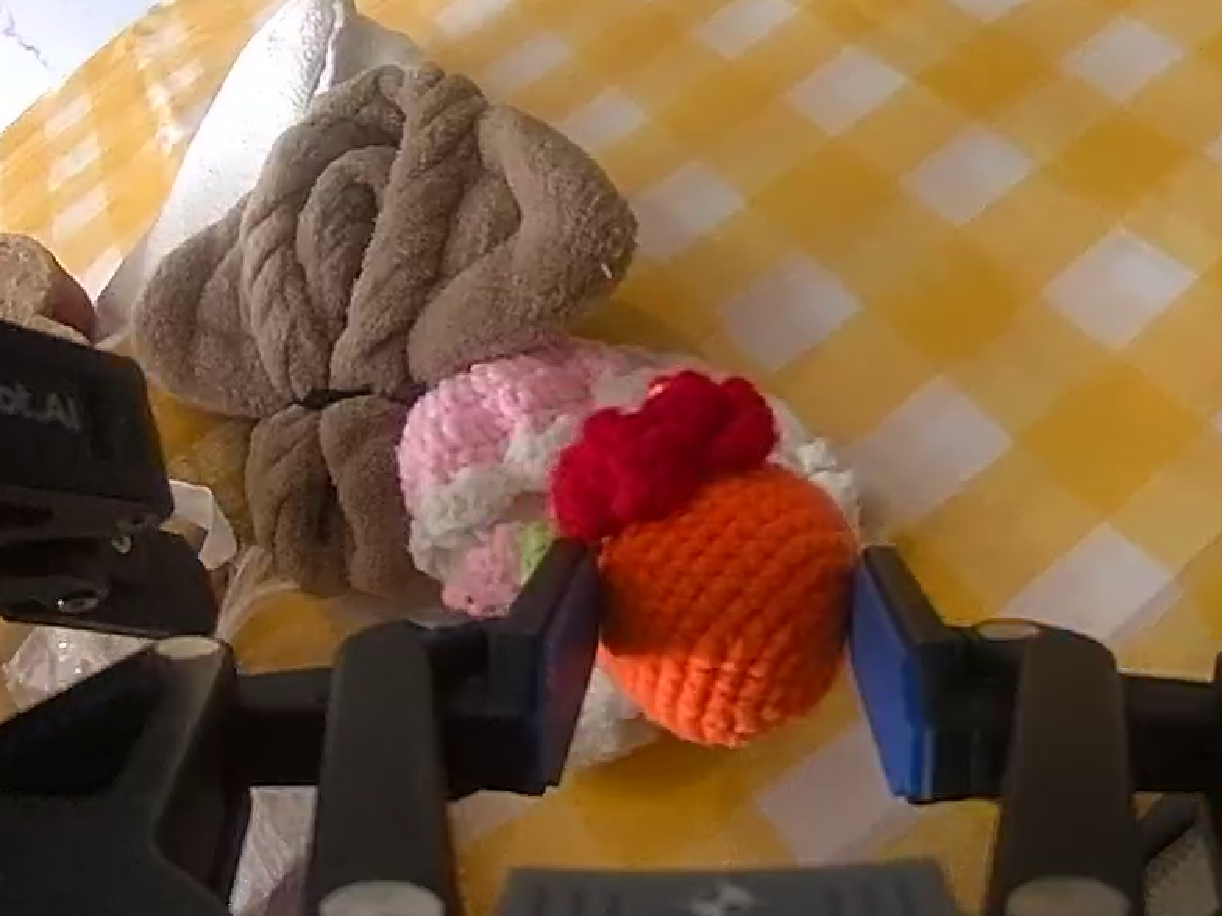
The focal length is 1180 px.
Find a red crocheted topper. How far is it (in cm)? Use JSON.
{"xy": [662, 445], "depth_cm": 14.0}
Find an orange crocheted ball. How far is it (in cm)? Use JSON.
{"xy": [723, 601], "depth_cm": 13.0}
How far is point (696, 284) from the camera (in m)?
0.31
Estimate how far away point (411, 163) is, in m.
0.26
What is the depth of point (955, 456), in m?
0.25
